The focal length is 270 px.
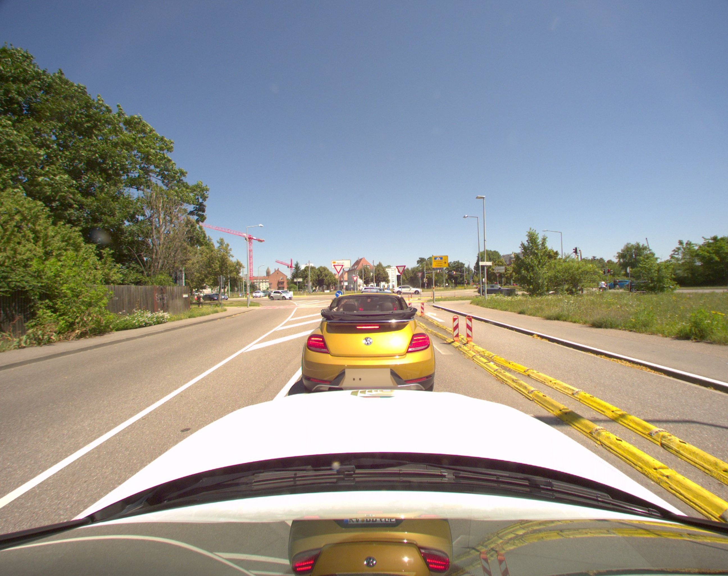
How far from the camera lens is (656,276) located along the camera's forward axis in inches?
918

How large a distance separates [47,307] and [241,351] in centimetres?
829

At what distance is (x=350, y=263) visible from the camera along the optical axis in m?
25.8

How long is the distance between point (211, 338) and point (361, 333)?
26.4 ft

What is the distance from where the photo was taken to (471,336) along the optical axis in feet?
27.1

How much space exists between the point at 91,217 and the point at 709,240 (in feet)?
247

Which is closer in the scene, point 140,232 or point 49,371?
point 49,371

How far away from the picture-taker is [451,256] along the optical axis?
2515cm

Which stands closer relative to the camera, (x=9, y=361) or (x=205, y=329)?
(x=9, y=361)

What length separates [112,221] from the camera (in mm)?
15139

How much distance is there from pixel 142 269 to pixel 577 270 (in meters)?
33.3

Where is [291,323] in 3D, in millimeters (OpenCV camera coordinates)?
(-3676, 1717, 12853)

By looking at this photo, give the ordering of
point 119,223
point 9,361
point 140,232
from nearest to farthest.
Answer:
point 9,361 < point 119,223 < point 140,232

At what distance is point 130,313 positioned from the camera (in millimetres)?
13472

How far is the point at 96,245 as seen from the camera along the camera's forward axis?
15182 millimetres

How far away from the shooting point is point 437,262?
25.6m

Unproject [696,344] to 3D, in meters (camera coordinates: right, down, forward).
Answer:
(7.08, 1.23, 5.88)

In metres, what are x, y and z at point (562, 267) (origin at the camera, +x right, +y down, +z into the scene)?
(16.18, -1.53, 22.76)

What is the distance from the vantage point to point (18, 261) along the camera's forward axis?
33.7 ft

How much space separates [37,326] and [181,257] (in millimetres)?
9291

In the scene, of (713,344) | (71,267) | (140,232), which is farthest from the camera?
(140,232)

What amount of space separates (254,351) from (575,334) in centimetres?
878

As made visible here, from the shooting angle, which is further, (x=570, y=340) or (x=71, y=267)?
(x=71, y=267)
